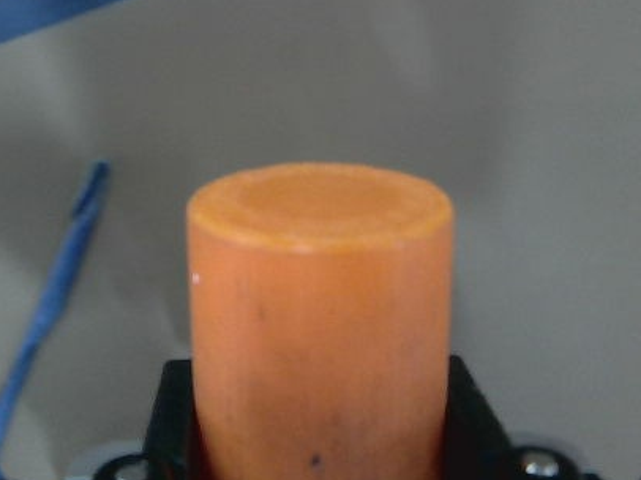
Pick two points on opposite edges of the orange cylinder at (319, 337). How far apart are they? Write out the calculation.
True size ≈ 4.1 cm
Opposite edges: (193, 337), (447, 337)
Size in pixels = 447 - 193 = 254 px
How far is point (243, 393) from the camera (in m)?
0.11
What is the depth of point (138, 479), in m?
0.11
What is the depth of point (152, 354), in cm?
21.0
